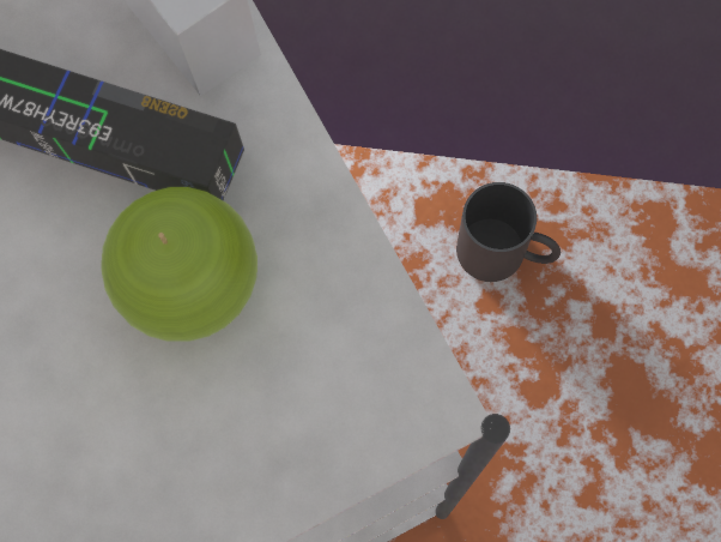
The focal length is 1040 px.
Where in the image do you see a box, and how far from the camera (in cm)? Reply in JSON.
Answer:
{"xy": [70, 115], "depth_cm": 57.6}

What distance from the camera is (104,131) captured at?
573 mm

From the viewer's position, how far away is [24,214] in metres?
0.60

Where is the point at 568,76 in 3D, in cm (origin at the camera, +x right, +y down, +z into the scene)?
(33.8, -31.6, 169.7)

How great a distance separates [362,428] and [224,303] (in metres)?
0.10

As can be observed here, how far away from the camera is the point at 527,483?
1.16 metres

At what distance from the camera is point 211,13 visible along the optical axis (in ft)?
1.82

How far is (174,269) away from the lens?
20.09 inches

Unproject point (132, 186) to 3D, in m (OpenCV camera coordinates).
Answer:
(-0.132, -0.049, 0.603)

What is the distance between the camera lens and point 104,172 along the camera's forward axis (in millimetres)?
602

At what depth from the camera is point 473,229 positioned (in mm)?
1246

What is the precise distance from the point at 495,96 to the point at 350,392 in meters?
1.31

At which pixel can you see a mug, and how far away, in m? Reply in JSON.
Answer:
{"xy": [500, 228], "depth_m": 1.245}

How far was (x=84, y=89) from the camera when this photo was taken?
0.58 m

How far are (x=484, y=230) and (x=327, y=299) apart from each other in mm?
689
